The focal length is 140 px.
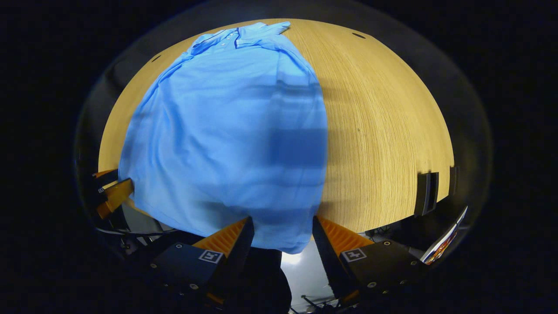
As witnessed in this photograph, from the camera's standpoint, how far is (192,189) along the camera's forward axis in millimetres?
128

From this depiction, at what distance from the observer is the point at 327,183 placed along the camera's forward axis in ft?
0.429

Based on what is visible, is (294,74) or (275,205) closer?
(275,205)

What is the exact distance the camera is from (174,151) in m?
0.131

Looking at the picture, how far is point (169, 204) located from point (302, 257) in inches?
40.22

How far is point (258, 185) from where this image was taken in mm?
129

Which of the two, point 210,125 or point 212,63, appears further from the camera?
point 212,63

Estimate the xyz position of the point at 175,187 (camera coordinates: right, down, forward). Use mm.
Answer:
(-120, 35, 126)

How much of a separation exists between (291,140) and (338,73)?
0.477ft

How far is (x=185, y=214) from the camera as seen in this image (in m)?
0.126

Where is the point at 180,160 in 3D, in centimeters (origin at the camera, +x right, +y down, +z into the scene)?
(-11.3, -0.1, 13.0)

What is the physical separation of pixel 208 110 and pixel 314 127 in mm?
125

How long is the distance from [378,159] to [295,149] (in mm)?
100

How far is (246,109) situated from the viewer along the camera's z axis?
141 millimetres

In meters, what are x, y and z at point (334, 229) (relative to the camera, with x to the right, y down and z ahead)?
(0.049, 0.069, 0.103)

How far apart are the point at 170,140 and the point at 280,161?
0.457 feet

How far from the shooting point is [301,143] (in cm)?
13.3

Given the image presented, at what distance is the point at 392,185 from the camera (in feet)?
0.419

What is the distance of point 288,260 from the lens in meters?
0.767

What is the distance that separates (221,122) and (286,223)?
5.42 inches

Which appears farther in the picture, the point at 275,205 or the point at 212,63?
the point at 212,63
